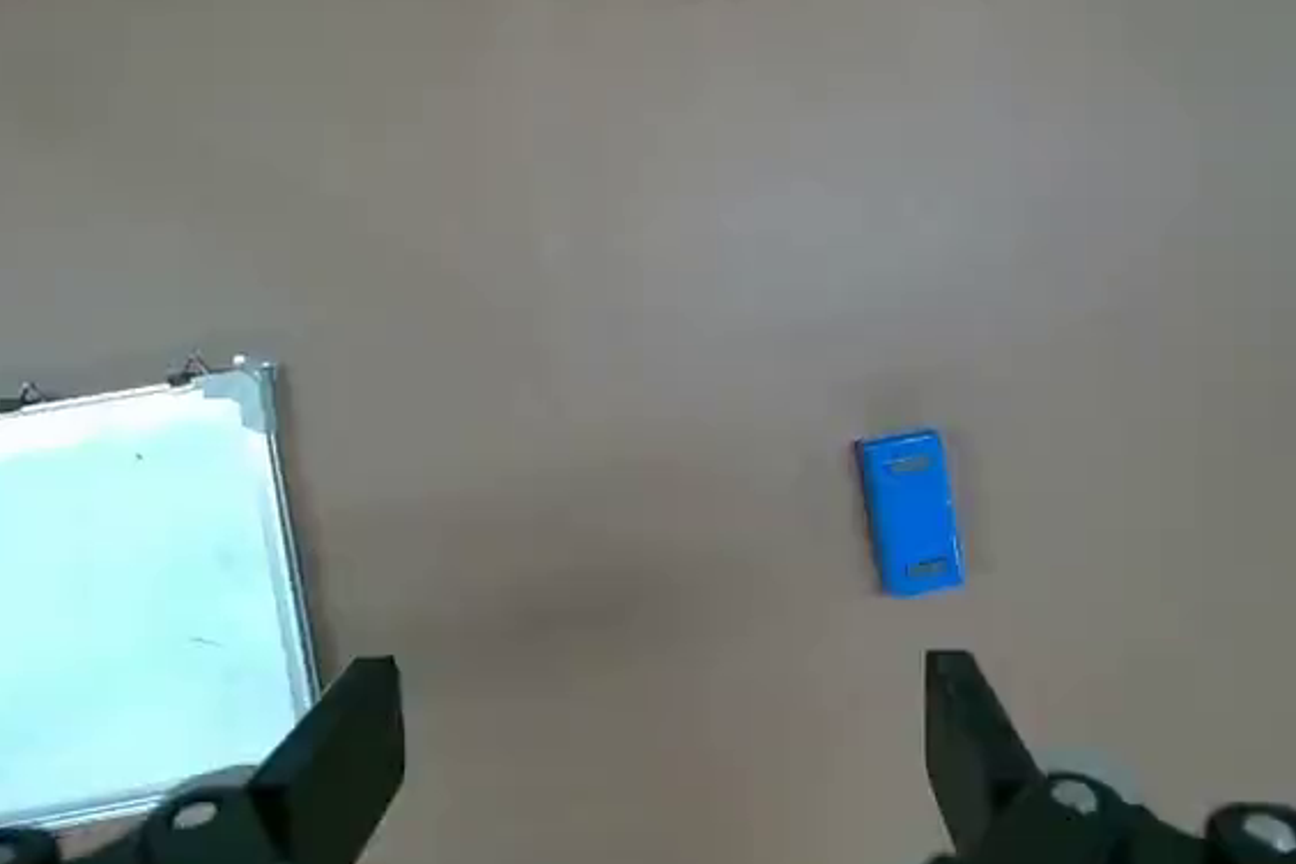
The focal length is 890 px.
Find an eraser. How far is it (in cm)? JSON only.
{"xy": [911, 511], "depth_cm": 60.2}
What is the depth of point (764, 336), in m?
0.630
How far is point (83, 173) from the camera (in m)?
0.621
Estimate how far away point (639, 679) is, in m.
0.633
